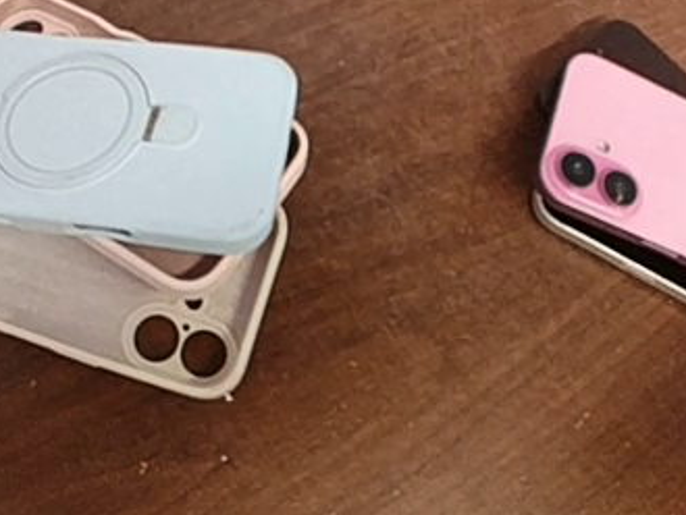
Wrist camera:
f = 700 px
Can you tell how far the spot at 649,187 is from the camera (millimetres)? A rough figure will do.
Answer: 244 mm from the camera.
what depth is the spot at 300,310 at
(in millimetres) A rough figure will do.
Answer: Maybe 248 mm.
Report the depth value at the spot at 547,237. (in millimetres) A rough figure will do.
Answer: I'd estimate 263 mm.
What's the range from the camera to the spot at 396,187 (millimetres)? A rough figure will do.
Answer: Around 263 mm.
